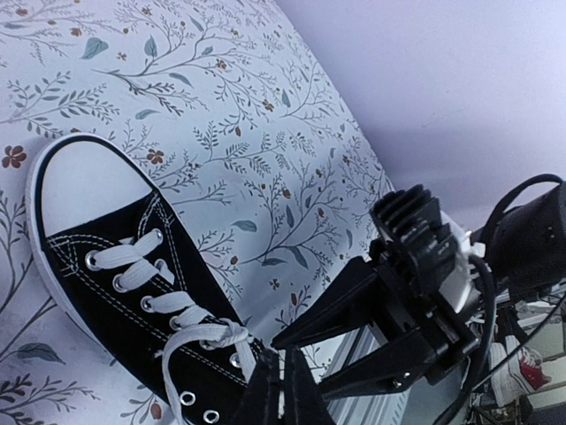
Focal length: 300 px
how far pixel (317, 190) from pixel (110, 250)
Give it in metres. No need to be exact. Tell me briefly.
The segment joining pixel (317, 190) and pixel (110, 250) has a length of 0.26 m.

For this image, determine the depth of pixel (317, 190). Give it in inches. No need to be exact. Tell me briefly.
From the viewpoint of this photo, pixel (317, 190) is 14 in away.

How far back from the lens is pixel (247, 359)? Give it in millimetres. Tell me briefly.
The distance from the camera to pixel (247, 359) is 124 mm.

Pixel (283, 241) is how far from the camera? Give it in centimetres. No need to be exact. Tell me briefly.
Pixel (283, 241) appears at a camera distance of 28 cm.

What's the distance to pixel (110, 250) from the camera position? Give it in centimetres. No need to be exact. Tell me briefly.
Looking through the camera, pixel (110, 250) is about 12 cm away.

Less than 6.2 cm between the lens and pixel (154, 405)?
No.

